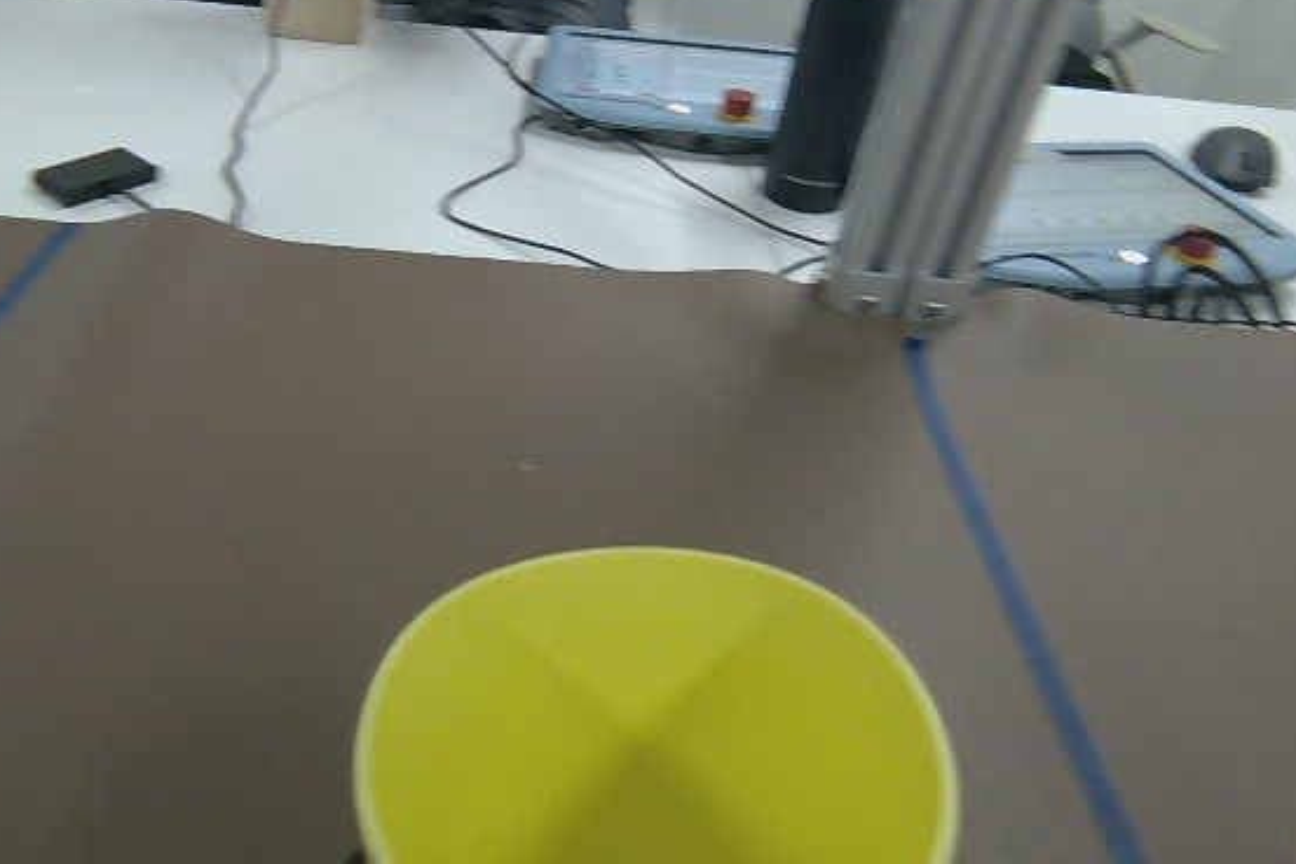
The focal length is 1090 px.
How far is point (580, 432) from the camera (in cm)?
42.6
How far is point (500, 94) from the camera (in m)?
0.96
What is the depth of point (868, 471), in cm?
42.4
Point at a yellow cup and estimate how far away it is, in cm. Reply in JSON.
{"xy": [612, 705], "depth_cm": 16.5}
